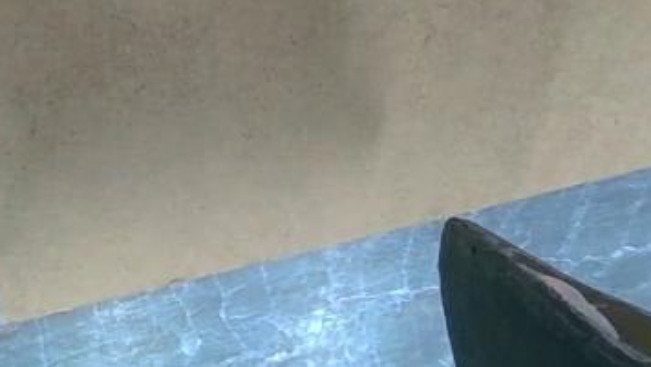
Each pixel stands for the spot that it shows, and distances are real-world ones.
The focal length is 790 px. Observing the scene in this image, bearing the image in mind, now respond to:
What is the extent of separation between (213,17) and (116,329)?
7.6cm

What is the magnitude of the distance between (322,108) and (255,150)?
0.052 feet

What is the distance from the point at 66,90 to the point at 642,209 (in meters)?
0.159

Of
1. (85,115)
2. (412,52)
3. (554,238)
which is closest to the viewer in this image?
(85,115)

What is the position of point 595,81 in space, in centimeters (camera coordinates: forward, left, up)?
(18.7, -6.0, 2.3)

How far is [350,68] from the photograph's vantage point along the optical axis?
156 mm

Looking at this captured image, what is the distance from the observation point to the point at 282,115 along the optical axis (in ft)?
0.512

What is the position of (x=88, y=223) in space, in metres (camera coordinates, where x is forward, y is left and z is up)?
(0.152, 0.047, -0.008)

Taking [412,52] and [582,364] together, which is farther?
[412,52]

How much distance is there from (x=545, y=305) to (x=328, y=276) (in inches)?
3.48

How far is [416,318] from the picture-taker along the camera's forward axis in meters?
0.213

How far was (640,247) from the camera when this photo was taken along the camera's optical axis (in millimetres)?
235

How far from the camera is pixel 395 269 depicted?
0.650 ft

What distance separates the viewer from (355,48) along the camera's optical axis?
0.505 feet

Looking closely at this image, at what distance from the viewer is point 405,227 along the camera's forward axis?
19.0cm

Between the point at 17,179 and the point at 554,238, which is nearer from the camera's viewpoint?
the point at 17,179

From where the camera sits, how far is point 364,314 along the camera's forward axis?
0.203 m

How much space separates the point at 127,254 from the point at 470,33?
83mm

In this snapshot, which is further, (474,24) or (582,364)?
(474,24)

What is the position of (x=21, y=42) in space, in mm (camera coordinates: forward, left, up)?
(125, 51, 23)

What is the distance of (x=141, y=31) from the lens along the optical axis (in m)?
0.133

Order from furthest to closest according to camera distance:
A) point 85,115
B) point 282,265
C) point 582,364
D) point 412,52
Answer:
point 282,265 > point 412,52 > point 85,115 > point 582,364

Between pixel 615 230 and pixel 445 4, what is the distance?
9.9cm
